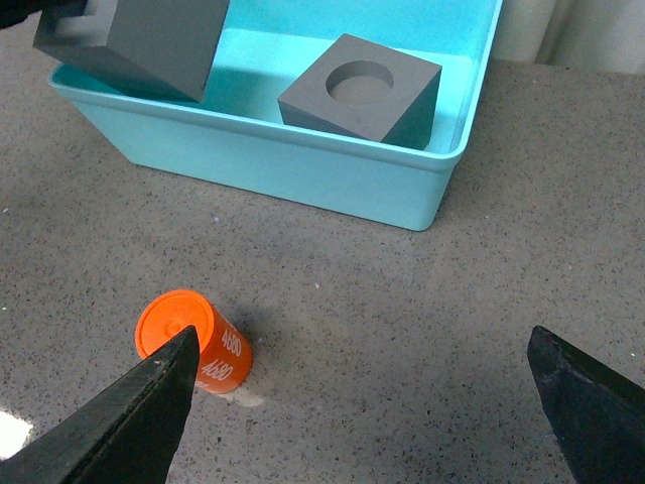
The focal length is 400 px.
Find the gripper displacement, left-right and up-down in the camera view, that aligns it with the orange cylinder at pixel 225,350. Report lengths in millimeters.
Left by 65 millimeters; down by 99 millimeters.
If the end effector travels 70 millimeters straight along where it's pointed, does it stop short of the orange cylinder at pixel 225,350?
Yes.
